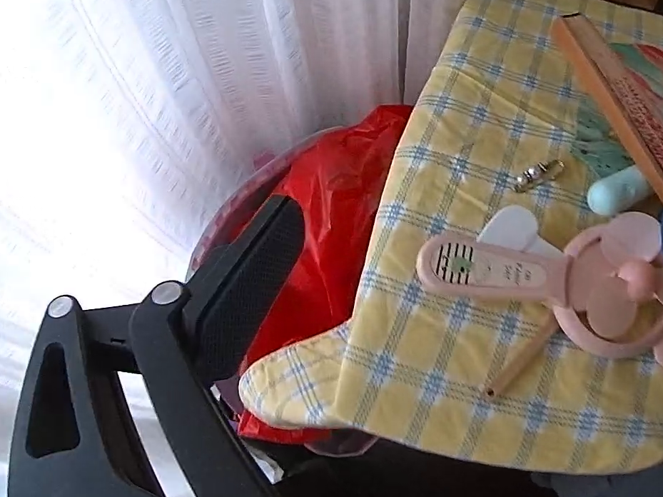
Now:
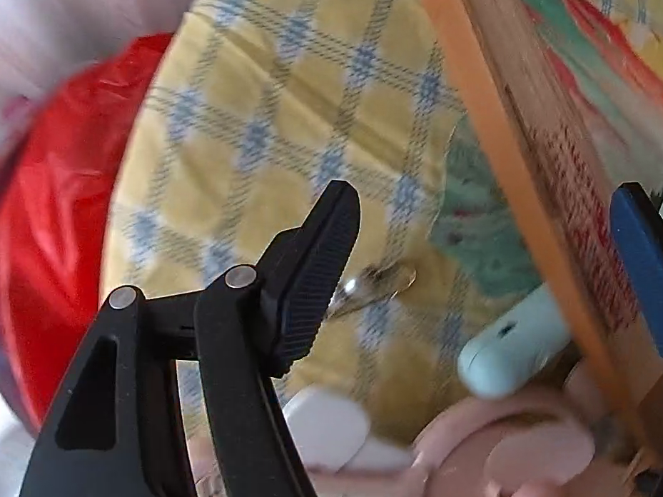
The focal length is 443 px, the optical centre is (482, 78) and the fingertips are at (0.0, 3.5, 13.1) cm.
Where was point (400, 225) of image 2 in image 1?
[555, 147]
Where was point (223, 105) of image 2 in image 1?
[462, 99]
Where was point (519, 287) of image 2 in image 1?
[620, 168]
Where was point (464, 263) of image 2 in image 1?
[590, 164]
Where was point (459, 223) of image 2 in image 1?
[585, 145]
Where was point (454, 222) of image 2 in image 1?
[583, 144]
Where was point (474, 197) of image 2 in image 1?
[593, 134]
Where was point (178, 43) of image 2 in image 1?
[431, 77]
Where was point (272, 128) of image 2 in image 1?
[488, 109]
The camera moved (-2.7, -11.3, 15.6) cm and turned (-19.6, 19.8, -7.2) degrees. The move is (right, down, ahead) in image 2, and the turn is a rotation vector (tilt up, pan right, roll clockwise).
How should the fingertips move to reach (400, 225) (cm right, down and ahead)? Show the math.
Same point in image 1: (555, 147)
Lens distortion: small
With the camera's turn undone = (555, 147) rotated by (19.6, -19.8, 7.2) degrees = (400, -8)
Parallax in y = -8 - 225 = -233 px
Pixels from centre = -8 - 78 = -86 px
Depth = (focal length × move down - pixels from centre × move ahead) / parallax = (443 × (-11.3) - (-86) × 15.6) / (-233) = (-5005.9 - (-1341.6)) / (-233) = -3664.3 / (-233) = 15.7 cm
Right of the camera ≈ -3.1 cm
Down from the camera ≈ 5.5 cm
Offset = (right, down, depth) - fingertips = (-3.1, 5.5, 15.7) - (0.0, 3.5, 13.1) = (-3.1, 2.0, 2.6) cm
Is that point where the fingertips would close? no
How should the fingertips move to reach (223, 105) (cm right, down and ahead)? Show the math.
Same point in image 1: (462, 99)
Lens distortion: large, but it has little effect on this depth
With the camera's turn undone = (462, 99) rotated by (19.6, -19.8, 7.2) degrees = (301, -76)
Parallax in y = -76 - 105 = -181 px
Pixels from centre = -76 - 78 = -154 px
Depth = (focal length × move down - pixels from centre × move ahead) / parallax = (443 × (-11.3) - (-154) × 15.6) / (-181) = (-5005.9 - (-2402.4)) / (-181) = -2603.5 / (-181) = 14.4 cm
Right of the camera ≈ -9.6 cm
Down from the camera ≈ 1.0 cm
Offset = (right, down, depth) - fingertips = (-9.6, 1.0, 14.4) - (0.0, 3.5, 13.1) = (-9.6, -2.5, 1.3) cm
Is that point where the fingertips would close? no
